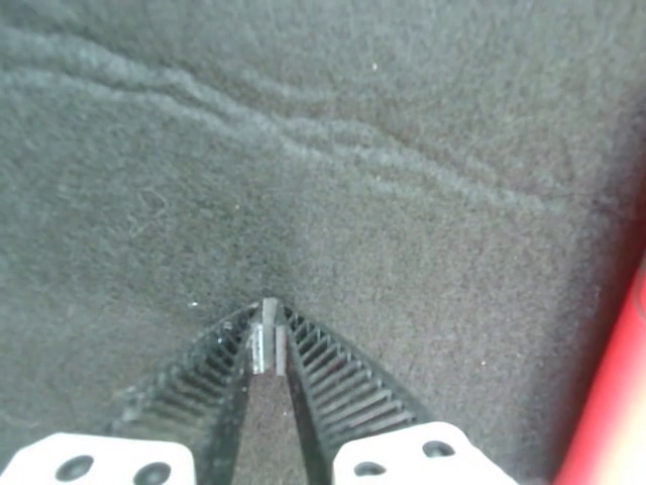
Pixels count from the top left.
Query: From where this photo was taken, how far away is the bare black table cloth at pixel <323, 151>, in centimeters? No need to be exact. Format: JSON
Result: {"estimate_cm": 13}
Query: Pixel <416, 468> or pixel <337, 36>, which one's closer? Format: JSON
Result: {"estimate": "pixel <416, 468>"}
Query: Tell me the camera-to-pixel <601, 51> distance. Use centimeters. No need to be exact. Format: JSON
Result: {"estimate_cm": 13}
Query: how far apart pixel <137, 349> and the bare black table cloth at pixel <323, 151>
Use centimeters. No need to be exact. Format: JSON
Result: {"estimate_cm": 9}
